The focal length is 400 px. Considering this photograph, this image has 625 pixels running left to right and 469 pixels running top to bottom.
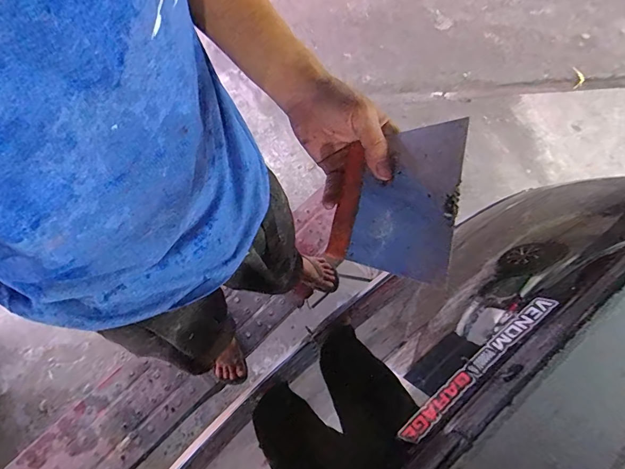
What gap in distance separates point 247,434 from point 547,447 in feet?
6.057

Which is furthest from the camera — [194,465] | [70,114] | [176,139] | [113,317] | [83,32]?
[194,465]

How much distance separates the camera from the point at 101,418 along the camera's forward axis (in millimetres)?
1140

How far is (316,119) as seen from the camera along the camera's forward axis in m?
0.377

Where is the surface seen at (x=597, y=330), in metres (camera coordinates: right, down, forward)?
(0.344, 0.116, 0.514)

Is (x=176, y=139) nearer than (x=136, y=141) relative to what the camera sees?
No

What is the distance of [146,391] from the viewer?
118.7 centimetres

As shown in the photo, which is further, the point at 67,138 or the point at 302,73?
the point at 302,73

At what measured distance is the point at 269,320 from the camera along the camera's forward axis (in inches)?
50.86

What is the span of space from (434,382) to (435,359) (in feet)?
0.389

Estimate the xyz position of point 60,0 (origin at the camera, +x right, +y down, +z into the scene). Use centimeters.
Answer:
(-11.0, -10.2, 16.7)

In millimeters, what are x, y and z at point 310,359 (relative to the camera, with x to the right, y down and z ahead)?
(-11, 419, 1354)

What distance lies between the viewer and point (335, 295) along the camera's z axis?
93.95 inches

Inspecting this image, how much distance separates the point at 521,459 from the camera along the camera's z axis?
17.92 inches

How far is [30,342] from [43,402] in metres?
0.364

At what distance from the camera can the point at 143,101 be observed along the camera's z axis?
0.251m

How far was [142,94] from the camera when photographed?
246 mm

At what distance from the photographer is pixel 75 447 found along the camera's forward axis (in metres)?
1.094

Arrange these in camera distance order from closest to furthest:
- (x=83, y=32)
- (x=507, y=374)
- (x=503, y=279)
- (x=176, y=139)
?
1. (x=83, y=32)
2. (x=176, y=139)
3. (x=507, y=374)
4. (x=503, y=279)

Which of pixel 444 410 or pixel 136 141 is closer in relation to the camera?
pixel 136 141

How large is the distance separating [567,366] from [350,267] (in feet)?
5.580

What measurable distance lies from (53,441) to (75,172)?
1217 mm

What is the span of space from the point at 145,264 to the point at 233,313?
90.6 cm
